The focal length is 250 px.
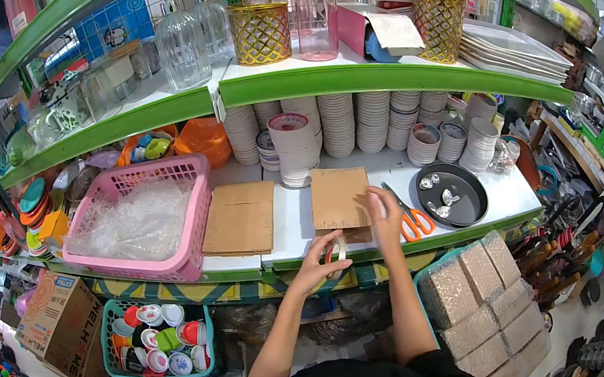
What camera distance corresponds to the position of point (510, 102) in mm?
1931

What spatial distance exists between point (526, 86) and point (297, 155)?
1.837 feet

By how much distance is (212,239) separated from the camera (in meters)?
0.533

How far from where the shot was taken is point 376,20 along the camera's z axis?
0.974 ft

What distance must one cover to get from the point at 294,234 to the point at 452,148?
507 mm

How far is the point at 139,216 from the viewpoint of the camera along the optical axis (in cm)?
51.4

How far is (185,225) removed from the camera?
436mm

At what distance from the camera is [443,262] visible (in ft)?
1.606

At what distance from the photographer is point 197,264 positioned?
498 mm

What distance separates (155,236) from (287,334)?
32.2 cm

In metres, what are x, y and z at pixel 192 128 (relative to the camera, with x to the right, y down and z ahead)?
(-0.339, -0.187, 0.711)

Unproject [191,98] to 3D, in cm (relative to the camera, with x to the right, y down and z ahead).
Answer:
(-15.8, -12.9, 31.8)

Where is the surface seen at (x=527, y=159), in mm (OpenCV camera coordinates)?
(1127, -140, 862)

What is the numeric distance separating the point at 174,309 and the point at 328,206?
0.683 meters

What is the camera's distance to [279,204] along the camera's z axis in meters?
0.643

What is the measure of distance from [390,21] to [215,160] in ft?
1.807

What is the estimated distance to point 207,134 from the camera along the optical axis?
729mm

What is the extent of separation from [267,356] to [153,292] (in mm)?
566
